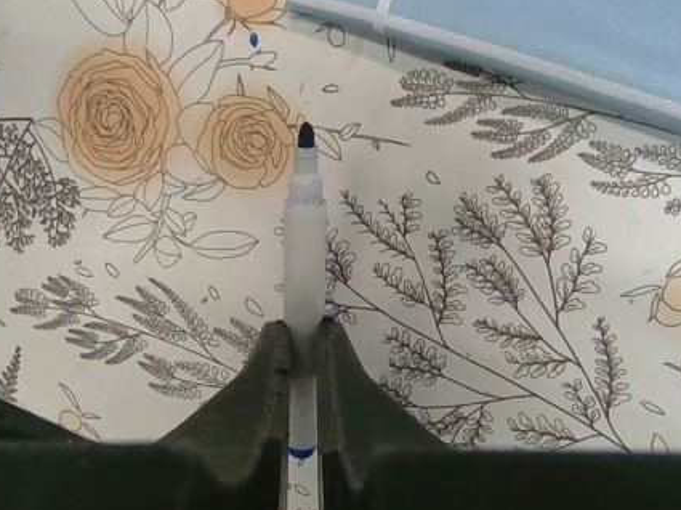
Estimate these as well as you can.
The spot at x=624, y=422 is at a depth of 17.1 cm.
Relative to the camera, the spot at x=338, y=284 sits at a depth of 17.9 cm.
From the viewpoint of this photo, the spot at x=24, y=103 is 18.8 cm away.
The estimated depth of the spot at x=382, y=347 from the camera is 18.0 cm.
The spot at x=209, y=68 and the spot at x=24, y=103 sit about 6.2 cm from each other.
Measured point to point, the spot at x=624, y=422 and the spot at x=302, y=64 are 12.9 cm apart.
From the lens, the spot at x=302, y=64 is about 16.8 cm away.
